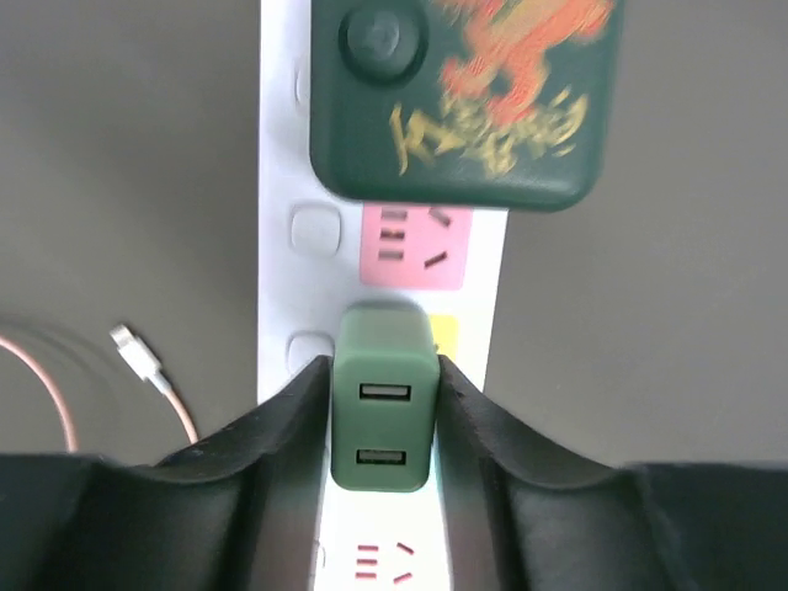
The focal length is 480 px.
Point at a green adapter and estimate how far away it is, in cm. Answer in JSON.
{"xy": [387, 369], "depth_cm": 11.7}
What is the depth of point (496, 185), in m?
0.102
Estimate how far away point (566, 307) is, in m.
0.192
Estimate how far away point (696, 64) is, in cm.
16.9
